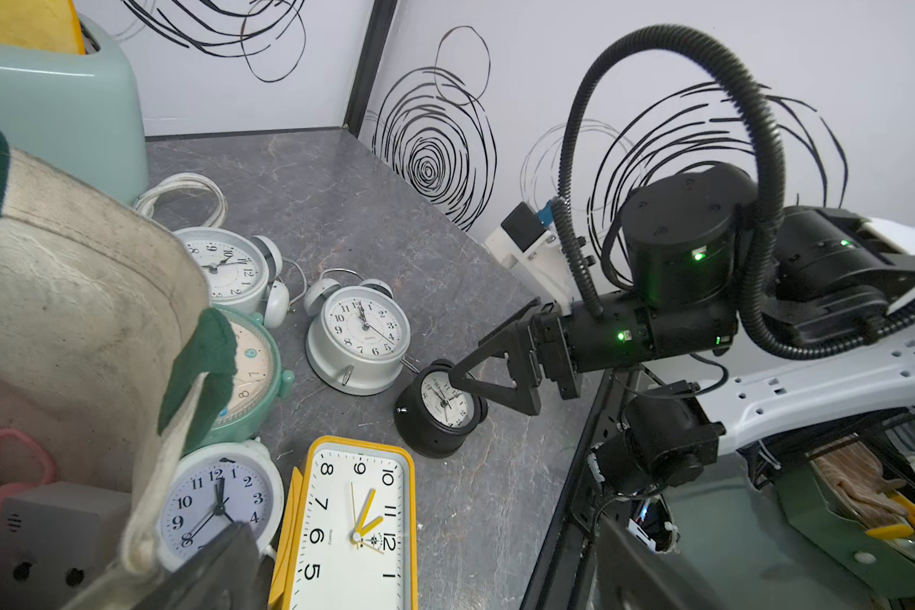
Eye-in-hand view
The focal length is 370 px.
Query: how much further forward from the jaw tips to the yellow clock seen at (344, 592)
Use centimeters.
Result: 9.4 cm
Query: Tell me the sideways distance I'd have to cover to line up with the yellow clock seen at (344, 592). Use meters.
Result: left: 0.060 m
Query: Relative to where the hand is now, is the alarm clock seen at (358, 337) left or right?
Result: left
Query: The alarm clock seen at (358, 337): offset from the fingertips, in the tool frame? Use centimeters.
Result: left: 7.4 cm, down: 10.4 cm, forward: 29.1 cm
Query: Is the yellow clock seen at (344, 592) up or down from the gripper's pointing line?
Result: down
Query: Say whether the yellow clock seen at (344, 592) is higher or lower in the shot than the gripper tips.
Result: lower
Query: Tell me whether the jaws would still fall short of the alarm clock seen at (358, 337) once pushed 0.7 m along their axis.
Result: no
